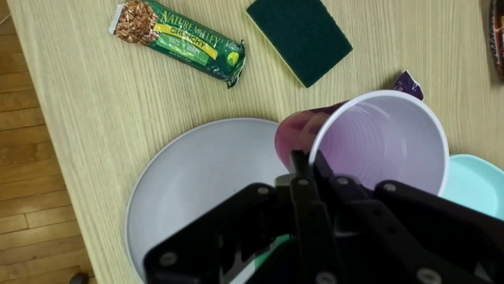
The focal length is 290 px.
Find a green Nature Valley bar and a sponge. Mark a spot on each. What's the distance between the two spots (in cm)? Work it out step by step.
Green Nature Valley bar: at (180, 39), depth ≈ 29.0 cm
Sponge: at (301, 41), depth ≈ 31.6 cm
Offset across the image ≈ 12.6 cm
Depth offset = 31.6 - 29.0 = 2.6 cm
Straight-line distance = sqrt(offset across the image^2 + depth offset^2) = sqrt(12.6^2 + 2.6^2) = 12.9 cm
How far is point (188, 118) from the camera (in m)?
0.332
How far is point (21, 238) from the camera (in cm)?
104.9
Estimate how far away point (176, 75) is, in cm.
32.0
